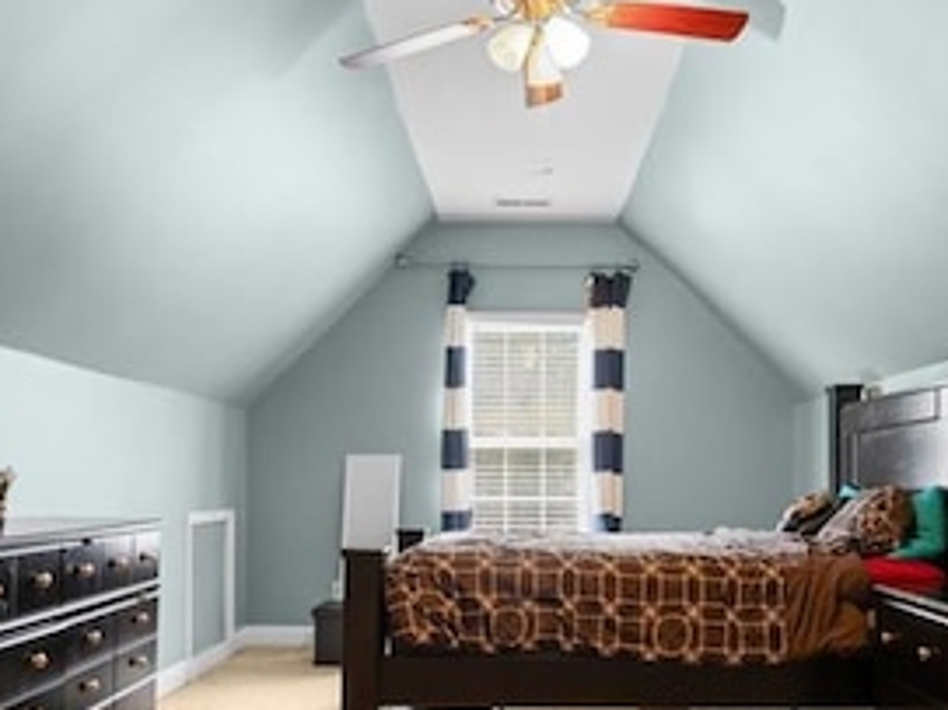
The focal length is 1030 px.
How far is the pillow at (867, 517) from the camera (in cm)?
392.5
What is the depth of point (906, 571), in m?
3.67
